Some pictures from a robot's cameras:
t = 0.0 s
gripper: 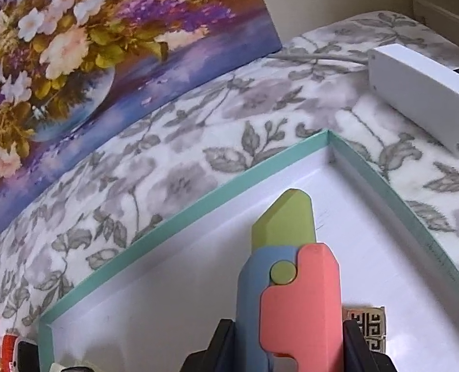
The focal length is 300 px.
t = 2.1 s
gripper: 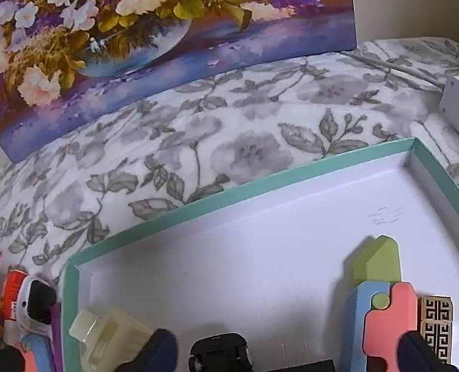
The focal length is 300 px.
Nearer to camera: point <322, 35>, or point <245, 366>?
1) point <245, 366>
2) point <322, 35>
1)
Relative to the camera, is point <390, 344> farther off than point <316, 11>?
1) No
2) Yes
1)
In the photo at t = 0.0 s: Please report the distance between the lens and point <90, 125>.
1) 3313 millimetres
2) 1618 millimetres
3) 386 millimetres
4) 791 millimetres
3)
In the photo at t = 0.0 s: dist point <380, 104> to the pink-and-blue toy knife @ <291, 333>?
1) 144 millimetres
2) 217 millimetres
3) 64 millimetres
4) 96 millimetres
2)
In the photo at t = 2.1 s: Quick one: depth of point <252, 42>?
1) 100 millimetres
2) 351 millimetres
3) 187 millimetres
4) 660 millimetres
2)
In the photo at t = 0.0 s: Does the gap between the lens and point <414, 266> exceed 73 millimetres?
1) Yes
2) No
1)
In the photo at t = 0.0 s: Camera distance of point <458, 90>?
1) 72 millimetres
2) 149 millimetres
2)
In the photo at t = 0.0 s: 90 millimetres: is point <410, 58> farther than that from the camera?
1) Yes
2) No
1)
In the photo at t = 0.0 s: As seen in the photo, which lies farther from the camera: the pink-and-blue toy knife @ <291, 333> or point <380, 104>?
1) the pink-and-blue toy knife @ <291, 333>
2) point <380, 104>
2)
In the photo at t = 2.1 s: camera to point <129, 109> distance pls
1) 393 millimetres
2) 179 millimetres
1)
